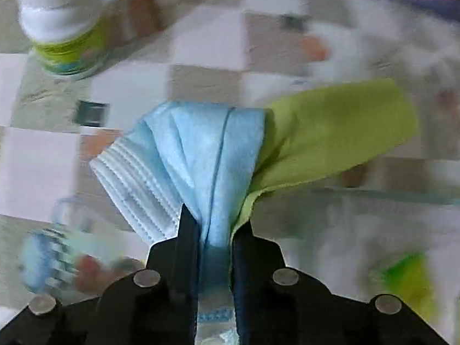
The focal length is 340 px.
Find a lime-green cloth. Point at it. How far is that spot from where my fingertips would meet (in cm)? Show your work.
Where the fingertips would meet: at (208, 215), depth ≈ 13.1 cm
Lime-green cloth: at (321, 133), depth ≈ 11.8 cm
Ahead = object depth - fingertip depth = 11.8 - 13.1 = -1.3 cm
Right of the fingertips ≈ 4.1 cm
Down from the fingertips ≈ -3.3 cm
Distance = sqrt(ahead^2 + right^2 + down^2) = sqrt((-1.3)^2 + 4.1^2 + (-3.3)^2) = 5.4 cm
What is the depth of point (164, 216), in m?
0.11
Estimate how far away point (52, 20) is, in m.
0.20
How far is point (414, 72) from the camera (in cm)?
33.1
